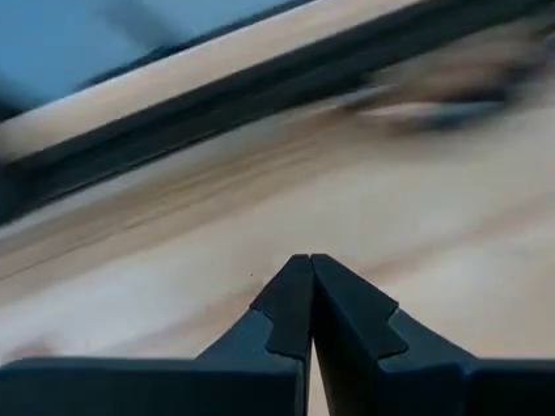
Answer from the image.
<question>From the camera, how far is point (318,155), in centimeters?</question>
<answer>21.3</answer>
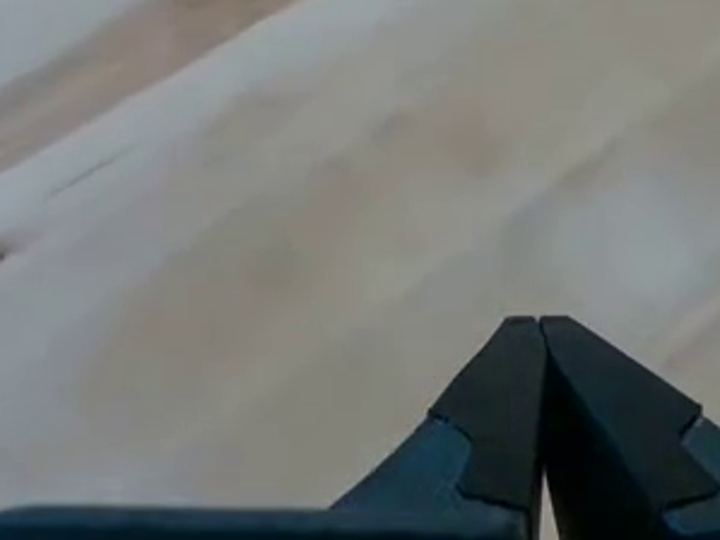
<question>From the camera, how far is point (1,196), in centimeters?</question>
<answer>22.2</answer>
